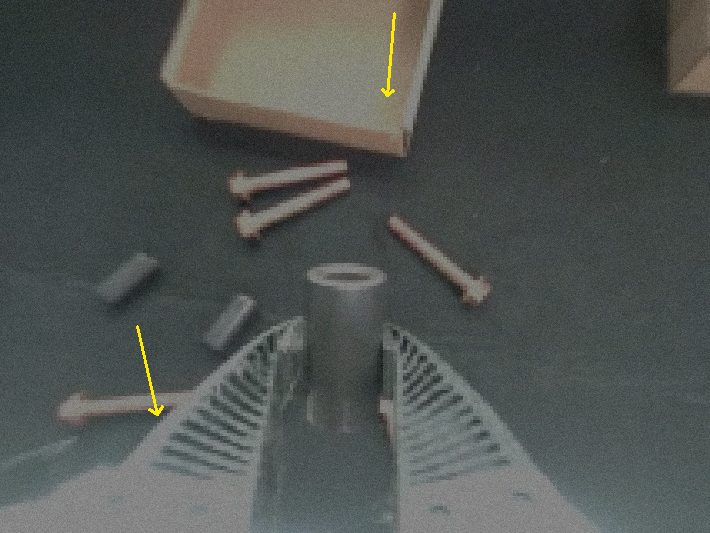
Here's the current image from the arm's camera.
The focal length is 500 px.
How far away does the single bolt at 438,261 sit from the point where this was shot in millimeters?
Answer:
300mm
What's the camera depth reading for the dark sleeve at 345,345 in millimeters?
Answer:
122mm
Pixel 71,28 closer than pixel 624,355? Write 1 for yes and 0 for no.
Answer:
0
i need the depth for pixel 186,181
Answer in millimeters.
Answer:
330mm
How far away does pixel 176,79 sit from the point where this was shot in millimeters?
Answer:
301mm
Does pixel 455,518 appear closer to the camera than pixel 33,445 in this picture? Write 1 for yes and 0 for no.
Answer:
1
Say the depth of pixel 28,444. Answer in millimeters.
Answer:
306mm
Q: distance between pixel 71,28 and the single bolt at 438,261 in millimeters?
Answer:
310mm
